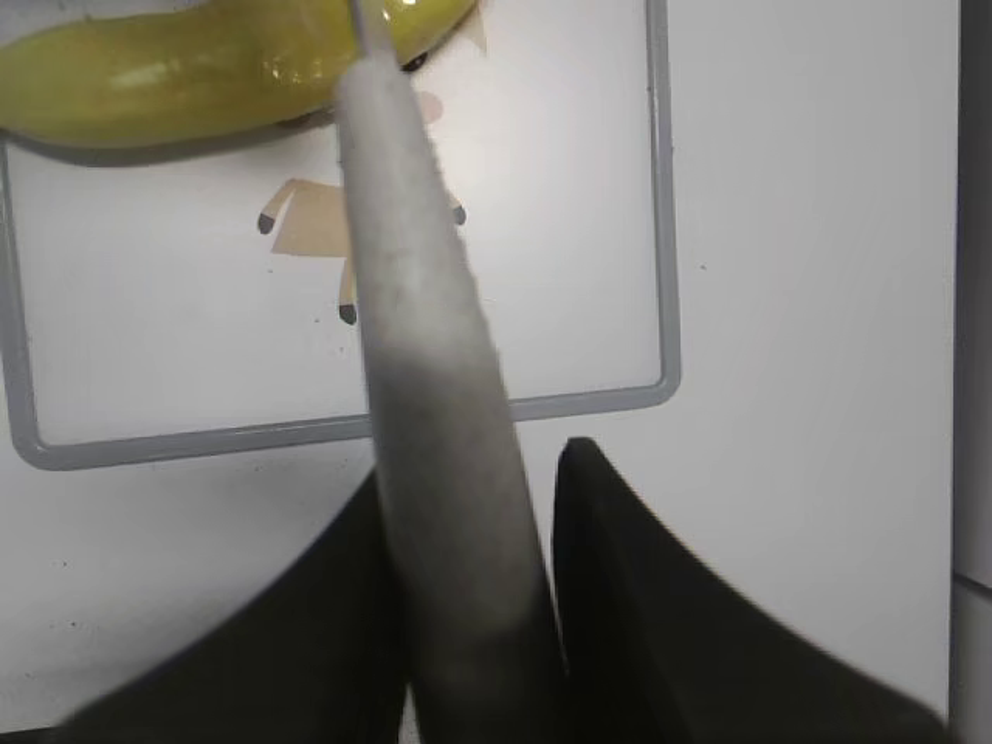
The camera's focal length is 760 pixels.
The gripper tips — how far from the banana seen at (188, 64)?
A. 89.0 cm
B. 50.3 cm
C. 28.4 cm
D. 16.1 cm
D.
